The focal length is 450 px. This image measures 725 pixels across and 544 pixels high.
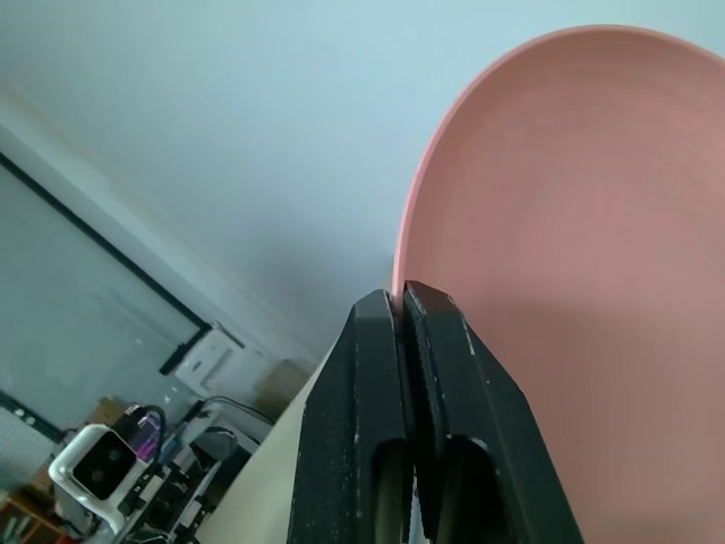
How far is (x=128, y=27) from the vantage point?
88.1 centimetres

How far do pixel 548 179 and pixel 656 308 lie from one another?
5.3 centimetres

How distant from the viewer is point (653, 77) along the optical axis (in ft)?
0.465

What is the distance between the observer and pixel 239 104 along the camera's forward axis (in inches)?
34.77

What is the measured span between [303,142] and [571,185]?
78.5cm

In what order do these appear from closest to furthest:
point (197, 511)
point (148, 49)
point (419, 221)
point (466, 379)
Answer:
1. point (466, 379)
2. point (419, 221)
3. point (197, 511)
4. point (148, 49)

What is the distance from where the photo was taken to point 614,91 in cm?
14.1

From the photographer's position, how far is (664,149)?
0.491 feet

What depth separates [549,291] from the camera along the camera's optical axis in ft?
0.434

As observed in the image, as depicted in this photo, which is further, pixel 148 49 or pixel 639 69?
pixel 148 49

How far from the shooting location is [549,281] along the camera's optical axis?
133 millimetres

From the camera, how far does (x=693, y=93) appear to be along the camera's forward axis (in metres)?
0.143

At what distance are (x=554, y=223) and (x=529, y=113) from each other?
0.113 ft

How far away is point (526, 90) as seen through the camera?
127 millimetres

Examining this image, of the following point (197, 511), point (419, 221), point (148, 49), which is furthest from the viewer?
point (148, 49)

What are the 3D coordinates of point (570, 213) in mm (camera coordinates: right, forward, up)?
(69, 141, 19)

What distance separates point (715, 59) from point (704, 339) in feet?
0.286

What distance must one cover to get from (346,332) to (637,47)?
0.131 meters

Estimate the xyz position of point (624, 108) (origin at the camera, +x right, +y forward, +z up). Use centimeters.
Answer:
(8.9, 14.4, 5.4)

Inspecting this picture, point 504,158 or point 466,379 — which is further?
point 504,158

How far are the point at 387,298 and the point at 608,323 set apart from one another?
0.276 feet

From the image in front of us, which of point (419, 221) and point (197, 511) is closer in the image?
point (419, 221)

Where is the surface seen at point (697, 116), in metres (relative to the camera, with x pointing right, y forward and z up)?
(0.114, 0.146, 0.052)
